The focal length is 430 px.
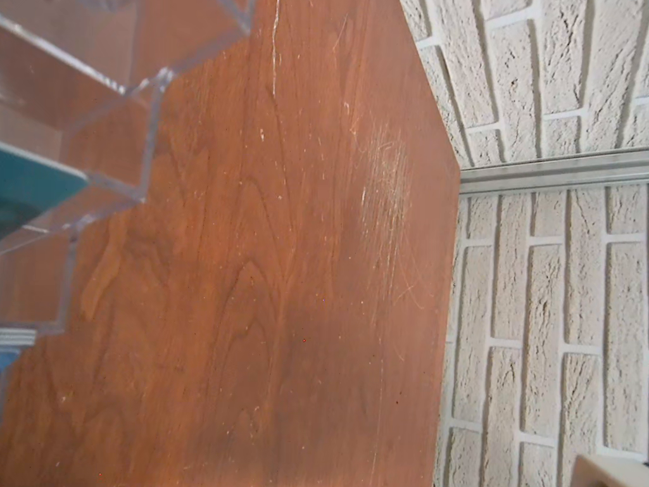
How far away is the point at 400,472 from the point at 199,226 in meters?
0.379

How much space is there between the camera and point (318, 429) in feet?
0.957

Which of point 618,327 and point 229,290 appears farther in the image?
point 618,327

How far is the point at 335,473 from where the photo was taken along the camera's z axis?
12.33 inches

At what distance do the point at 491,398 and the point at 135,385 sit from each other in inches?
23.36

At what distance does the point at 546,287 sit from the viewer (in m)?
0.653

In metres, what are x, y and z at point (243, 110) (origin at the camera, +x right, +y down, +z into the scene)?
(-0.043, -0.063, 0.227)

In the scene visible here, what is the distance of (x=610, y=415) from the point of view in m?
0.568

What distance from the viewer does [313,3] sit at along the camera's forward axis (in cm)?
29.4

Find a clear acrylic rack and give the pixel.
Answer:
(99, 92)

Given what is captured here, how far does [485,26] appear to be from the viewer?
0.485 metres

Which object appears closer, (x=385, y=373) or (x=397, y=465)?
(x=385, y=373)

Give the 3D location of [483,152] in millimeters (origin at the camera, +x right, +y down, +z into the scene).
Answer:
(237, -124, 691)

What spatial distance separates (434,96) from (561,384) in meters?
0.402

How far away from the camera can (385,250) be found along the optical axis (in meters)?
0.413

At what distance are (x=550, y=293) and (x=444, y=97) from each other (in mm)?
305

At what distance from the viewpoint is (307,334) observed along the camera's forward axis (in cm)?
28.1

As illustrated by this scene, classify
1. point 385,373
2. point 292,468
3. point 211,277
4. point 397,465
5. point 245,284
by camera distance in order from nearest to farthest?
point 211,277
point 245,284
point 292,468
point 385,373
point 397,465
